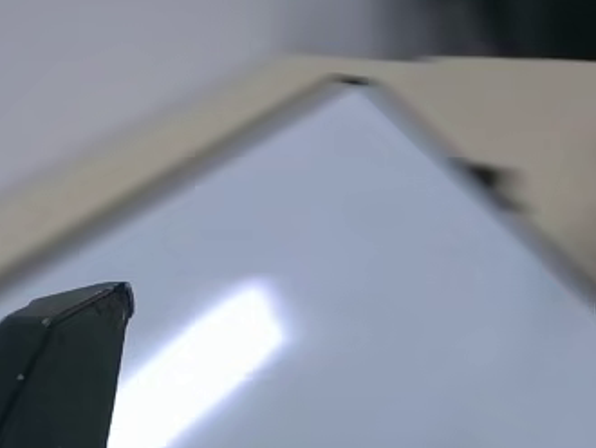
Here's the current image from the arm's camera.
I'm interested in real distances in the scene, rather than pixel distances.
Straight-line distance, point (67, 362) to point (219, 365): one hundred thirty-eight millimetres.
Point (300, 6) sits eight hundred thirty-eight millimetres from the camera.
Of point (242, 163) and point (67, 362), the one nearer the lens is point (67, 362).
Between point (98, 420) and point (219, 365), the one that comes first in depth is point (98, 420).
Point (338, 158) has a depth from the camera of two hundred eighty millimetres.
